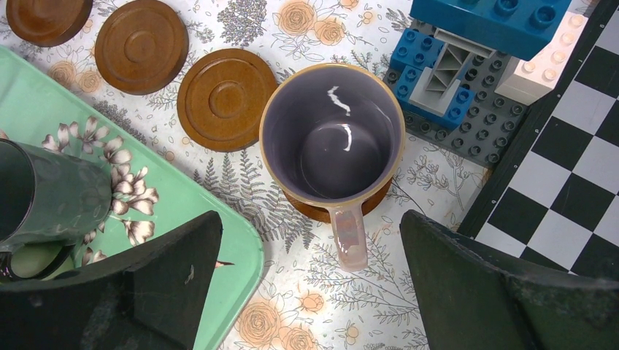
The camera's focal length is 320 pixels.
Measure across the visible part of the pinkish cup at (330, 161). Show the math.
Actual size ≈ 8.0 cm
Opposite edges: (259, 138), (389, 181)
Size in pixels = √((389 - 259)² + (181 - 138)²) = 137 px
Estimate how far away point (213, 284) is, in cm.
31.0
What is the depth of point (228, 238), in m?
0.31
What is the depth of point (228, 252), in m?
0.31
